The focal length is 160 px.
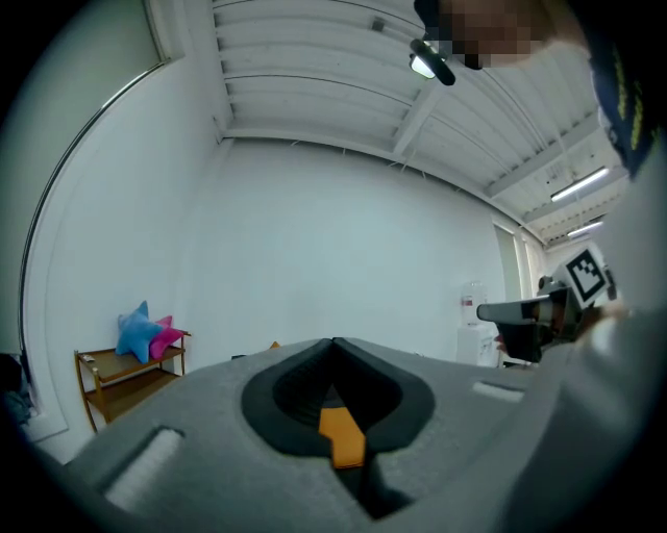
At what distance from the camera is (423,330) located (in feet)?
4.221

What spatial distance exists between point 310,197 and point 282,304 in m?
0.950

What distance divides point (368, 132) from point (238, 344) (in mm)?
2331

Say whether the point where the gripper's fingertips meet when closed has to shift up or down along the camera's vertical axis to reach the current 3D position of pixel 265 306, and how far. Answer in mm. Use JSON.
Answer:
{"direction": "down", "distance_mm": 255}

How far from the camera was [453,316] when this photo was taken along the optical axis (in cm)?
139.0

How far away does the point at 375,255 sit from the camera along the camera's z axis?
1349 mm

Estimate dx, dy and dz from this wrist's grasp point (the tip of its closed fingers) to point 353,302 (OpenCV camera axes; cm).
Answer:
(15.1, 24.5, 111.1)

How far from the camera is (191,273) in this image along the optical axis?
998 millimetres

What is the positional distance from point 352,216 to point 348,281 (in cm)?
60.0

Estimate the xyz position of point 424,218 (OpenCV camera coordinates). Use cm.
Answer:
(101.4, -52.4, 157.4)

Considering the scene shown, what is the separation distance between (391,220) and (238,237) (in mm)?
1394

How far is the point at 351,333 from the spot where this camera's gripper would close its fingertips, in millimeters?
1167

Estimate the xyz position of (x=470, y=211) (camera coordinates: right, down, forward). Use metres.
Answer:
(2.025, -0.788, 1.830)

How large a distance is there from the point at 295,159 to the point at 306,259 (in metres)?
1.071

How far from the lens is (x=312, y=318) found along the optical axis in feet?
3.718

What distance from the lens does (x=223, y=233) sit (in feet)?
3.690

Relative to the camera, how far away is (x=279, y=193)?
1298 millimetres

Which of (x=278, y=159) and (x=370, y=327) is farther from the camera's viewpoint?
(x=278, y=159)

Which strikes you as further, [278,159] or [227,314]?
[278,159]

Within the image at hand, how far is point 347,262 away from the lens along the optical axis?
1.283m

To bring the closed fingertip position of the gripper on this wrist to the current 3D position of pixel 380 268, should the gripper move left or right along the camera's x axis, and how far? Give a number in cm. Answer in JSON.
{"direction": "right", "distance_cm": 40.2}

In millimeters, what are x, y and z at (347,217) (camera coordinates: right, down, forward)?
(124, -432, 1376)

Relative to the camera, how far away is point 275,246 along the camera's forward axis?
1.194 metres

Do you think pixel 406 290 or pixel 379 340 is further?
pixel 406 290

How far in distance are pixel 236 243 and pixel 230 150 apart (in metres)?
1.131

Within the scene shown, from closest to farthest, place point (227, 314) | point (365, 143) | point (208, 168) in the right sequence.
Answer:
point (227, 314), point (208, 168), point (365, 143)

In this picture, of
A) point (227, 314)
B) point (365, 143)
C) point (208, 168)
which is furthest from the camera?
point (365, 143)
